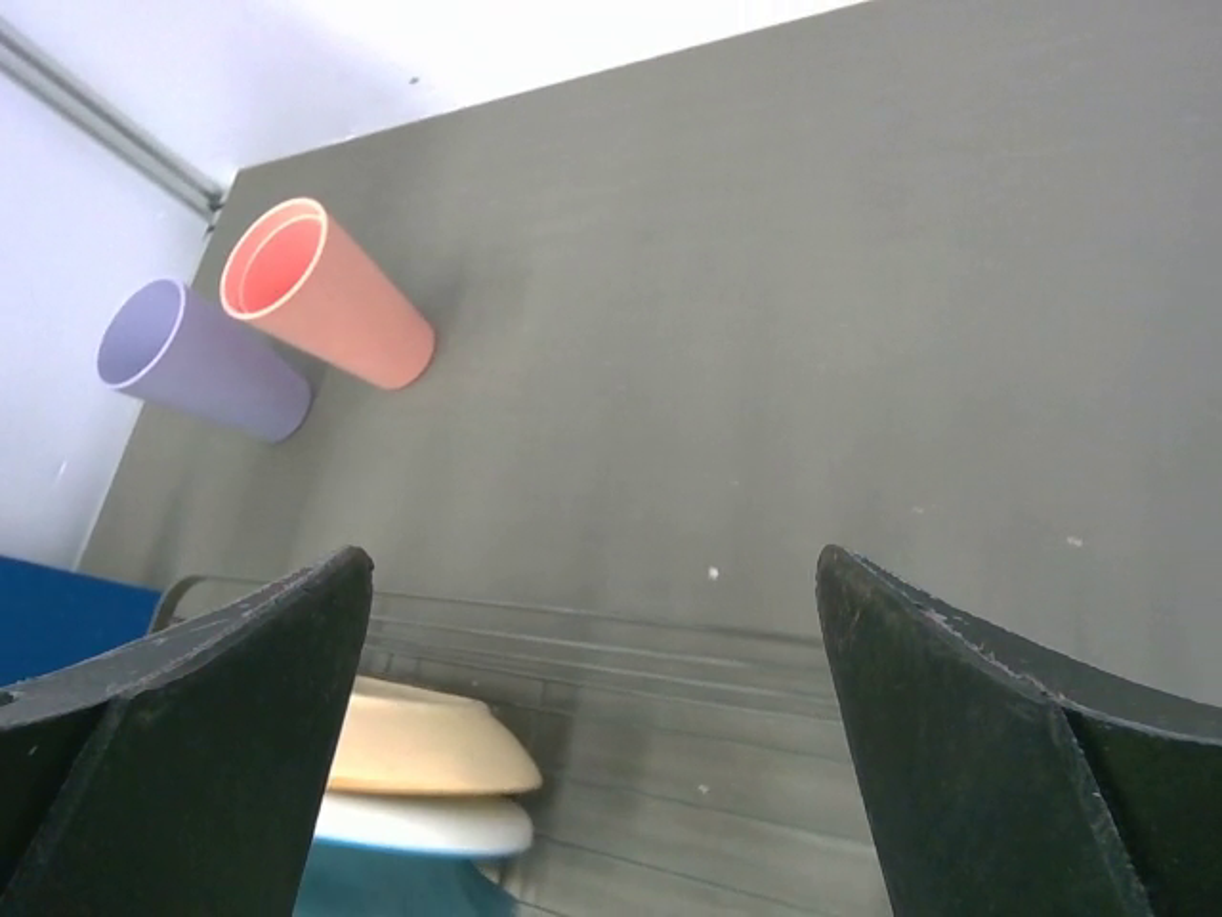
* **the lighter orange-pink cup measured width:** 3.0 in
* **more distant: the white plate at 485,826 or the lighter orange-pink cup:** The lighter orange-pink cup
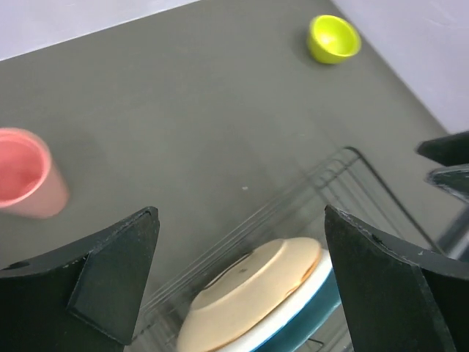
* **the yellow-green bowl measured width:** 4.6 in
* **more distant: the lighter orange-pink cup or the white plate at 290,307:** The lighter orange-pink cup
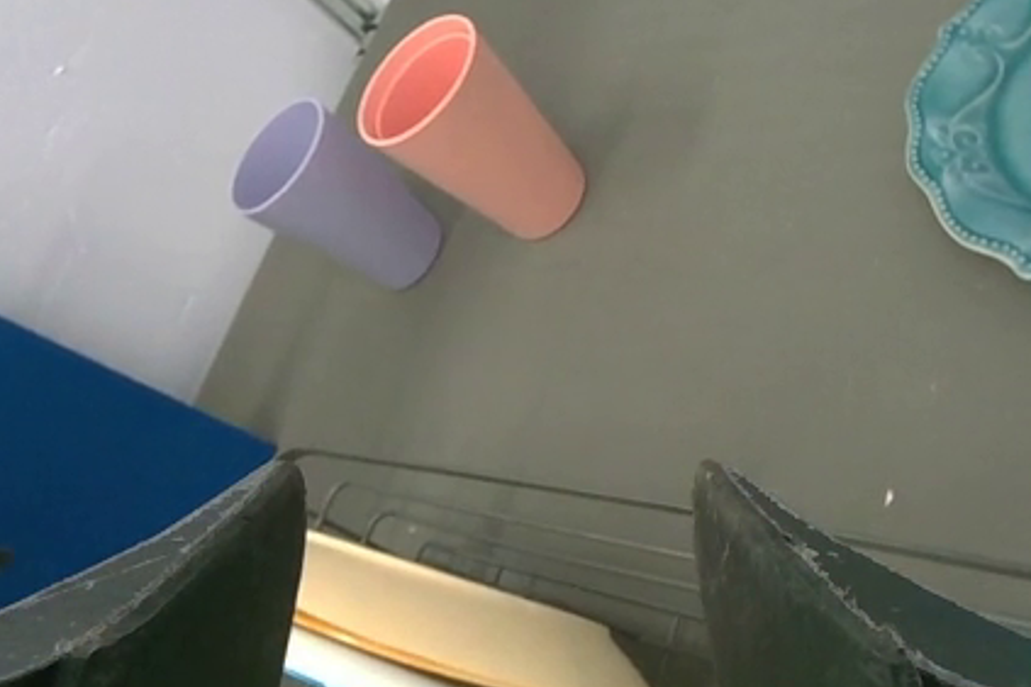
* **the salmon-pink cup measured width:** 3.0 in
